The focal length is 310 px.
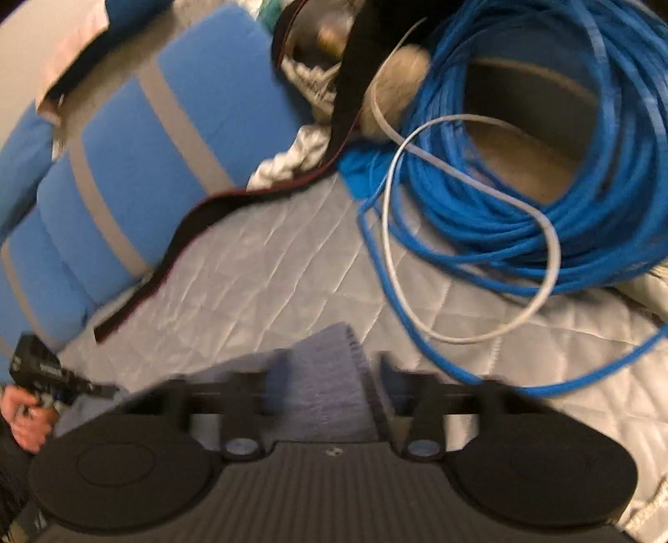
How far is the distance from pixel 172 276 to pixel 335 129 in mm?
313

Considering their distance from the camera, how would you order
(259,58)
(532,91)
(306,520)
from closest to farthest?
(306,520)
(532,91)
(259,58)

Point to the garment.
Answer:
(317, 400)

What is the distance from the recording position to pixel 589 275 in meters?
0.128

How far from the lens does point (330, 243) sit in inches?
11.91

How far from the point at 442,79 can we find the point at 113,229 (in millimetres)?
554

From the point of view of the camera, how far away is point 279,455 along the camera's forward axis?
5.4 cm

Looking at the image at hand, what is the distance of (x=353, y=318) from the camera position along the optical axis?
228mm

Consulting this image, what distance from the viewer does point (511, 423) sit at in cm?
5.9

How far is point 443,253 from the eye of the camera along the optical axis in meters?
0.228

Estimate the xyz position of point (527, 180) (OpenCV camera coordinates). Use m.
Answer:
(0.166, -0.087, 0.216)

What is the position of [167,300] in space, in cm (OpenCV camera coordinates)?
(-23.7, 2.6, 40.2)

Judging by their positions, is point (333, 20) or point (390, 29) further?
point (333, 20)

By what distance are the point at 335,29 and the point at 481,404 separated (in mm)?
441

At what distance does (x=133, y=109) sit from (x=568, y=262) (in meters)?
0.595

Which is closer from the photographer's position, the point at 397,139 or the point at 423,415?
the point at 423,415

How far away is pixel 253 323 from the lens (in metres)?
0.277

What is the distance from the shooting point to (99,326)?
47.3cm
